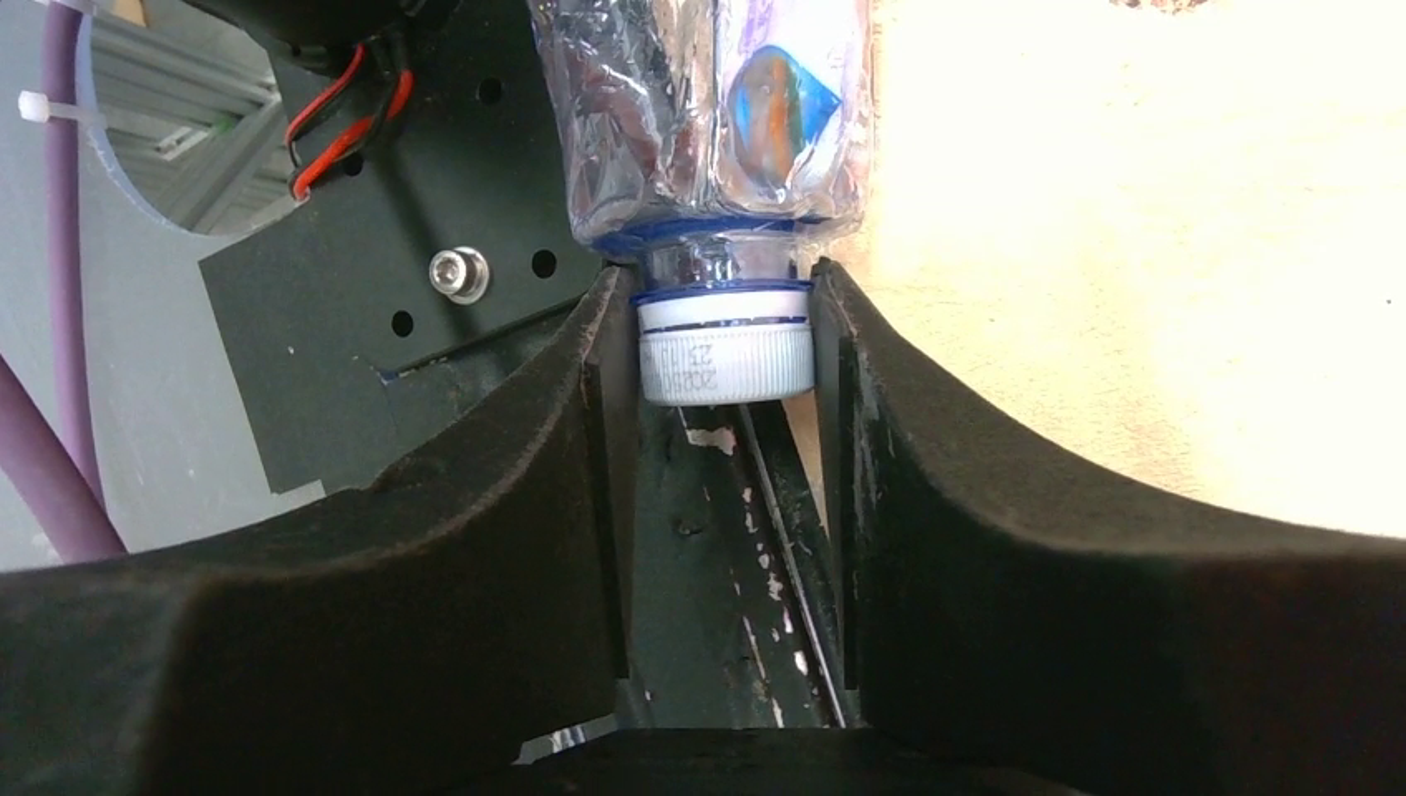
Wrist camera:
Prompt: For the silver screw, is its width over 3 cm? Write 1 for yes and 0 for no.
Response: 0

